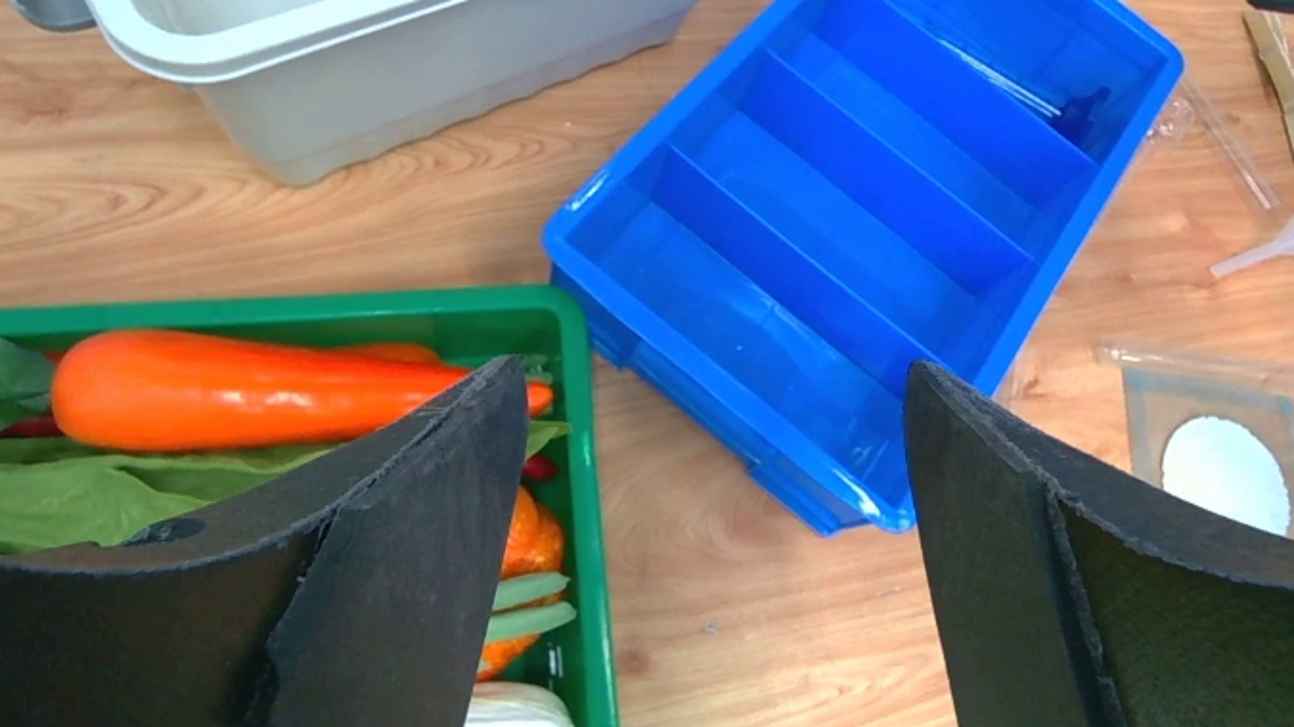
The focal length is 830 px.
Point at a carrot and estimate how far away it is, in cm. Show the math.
Pixel: (161, 391)
Opposite edges: (260, 343), (260, 444)
Apparent size = 444 − 343 = 101 px
Physical size ≈ 3.9 cm
Distance from the camera = focal length × physical size / apparent size = 830 × 3.9 / 101 = 32.0 cm
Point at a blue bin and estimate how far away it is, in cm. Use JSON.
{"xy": [827, 230], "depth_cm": 47.3}
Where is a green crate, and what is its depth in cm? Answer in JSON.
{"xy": [477, 324], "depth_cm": 36.6}
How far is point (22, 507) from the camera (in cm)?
29.2
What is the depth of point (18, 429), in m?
0.315
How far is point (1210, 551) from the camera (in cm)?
6.9
